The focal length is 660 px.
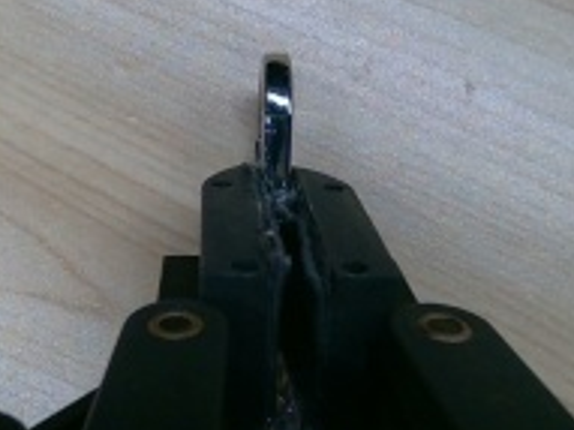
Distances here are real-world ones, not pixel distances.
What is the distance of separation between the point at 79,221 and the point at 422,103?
2.54 inches

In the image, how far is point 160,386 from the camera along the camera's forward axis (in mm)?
63

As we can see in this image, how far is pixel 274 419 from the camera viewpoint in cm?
7.9

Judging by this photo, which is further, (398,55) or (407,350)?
(398,55)

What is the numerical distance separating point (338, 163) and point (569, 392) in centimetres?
5.7

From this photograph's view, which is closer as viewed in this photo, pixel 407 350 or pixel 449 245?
pixel 407 350

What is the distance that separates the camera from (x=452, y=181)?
121 millimetres

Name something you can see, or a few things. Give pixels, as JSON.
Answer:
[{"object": "key ring", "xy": [274, 118]}]

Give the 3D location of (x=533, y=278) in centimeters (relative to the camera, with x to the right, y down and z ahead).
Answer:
(4.3, 1.1, 12.1)

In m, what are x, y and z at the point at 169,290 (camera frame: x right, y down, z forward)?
(-0.017, 0.011, 0.092)

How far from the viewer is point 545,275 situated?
12.2 centimetres

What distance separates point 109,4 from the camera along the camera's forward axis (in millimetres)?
114

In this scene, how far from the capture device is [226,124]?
0.116 meters

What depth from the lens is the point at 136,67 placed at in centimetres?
11.4

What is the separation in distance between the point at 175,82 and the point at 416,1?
0.153 feet

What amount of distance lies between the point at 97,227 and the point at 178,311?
0.042m

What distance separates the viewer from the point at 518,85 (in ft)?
0.405
